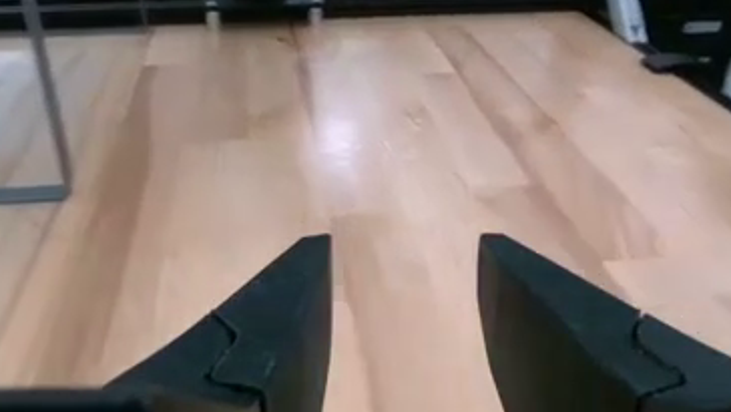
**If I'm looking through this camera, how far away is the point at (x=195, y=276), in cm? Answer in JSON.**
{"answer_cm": 33.7}

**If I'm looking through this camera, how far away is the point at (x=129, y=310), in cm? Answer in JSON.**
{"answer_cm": 31.6}

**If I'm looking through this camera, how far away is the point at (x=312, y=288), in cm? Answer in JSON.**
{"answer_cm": 8.5}

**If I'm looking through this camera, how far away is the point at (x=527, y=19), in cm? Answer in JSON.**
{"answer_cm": 71.3}

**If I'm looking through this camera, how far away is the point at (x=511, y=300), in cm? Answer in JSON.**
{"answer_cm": 9.0}

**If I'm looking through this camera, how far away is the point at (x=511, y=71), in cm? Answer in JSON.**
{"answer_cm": 57.9}

